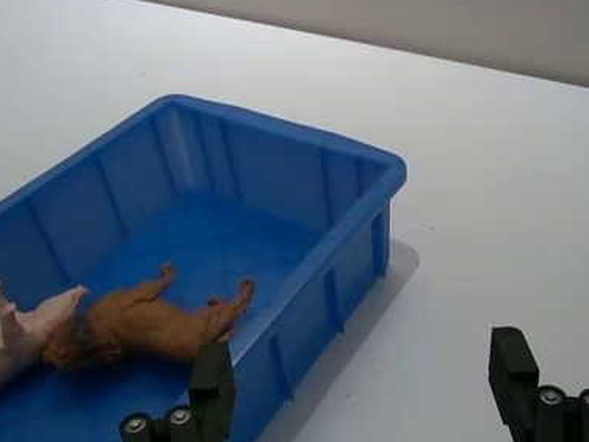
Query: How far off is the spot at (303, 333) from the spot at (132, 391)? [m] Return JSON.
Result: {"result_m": 0.094}
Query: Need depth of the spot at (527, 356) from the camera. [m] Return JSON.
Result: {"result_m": 0.159}
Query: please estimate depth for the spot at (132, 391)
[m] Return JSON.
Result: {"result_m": 0.320}
